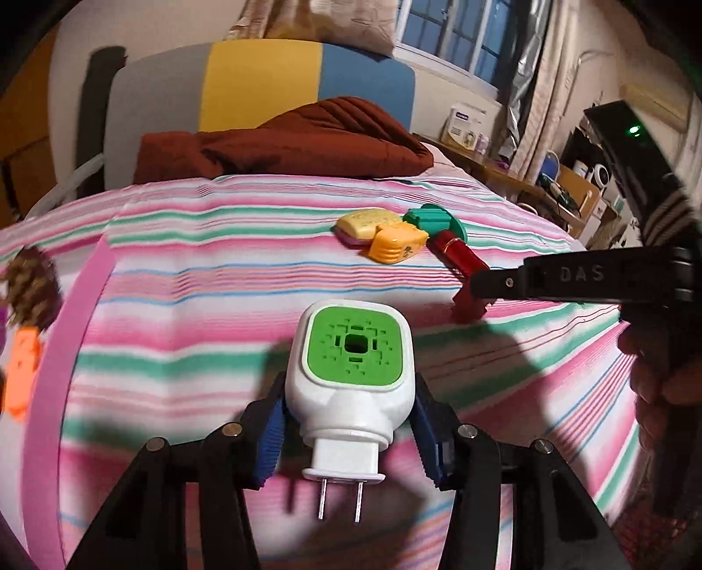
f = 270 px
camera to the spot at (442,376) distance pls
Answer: About 0.155 meters.
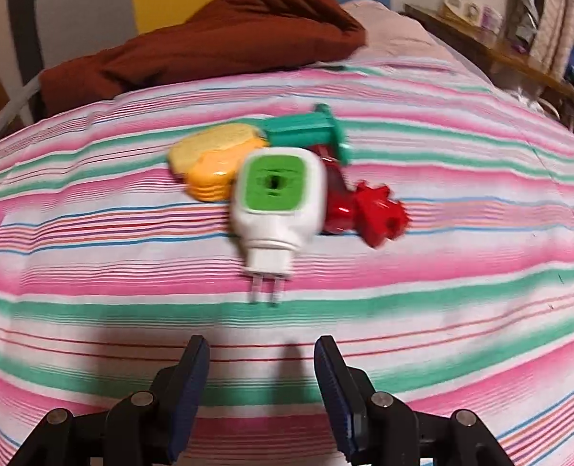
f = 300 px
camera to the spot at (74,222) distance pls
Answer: About 0.192 meters.
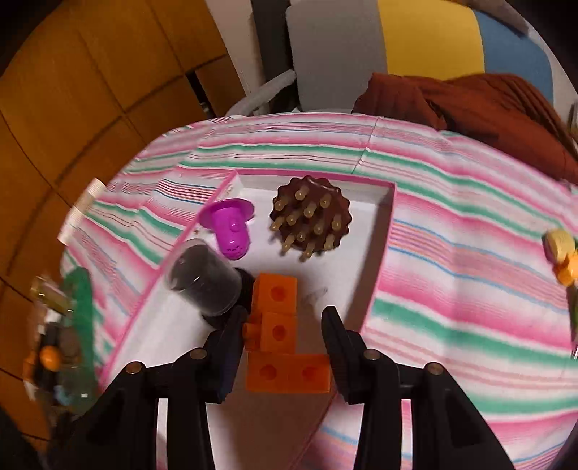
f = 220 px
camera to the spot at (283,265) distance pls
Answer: About 0.192 meters.
